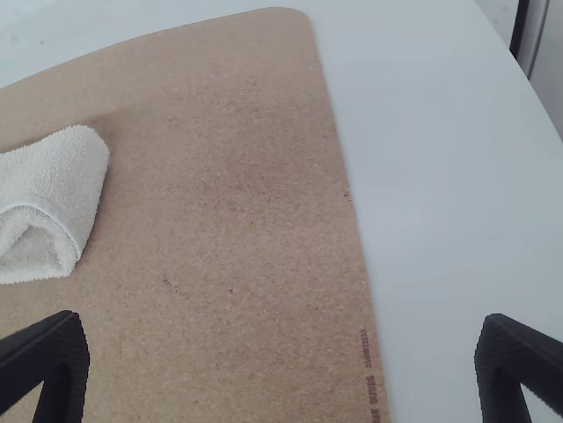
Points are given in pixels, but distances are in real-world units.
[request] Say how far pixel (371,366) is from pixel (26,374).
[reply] 9.0 in
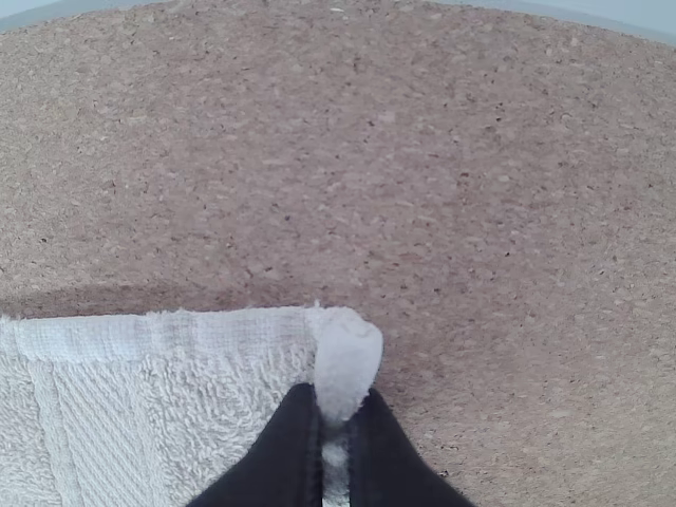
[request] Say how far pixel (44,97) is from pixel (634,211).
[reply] 4.7 in
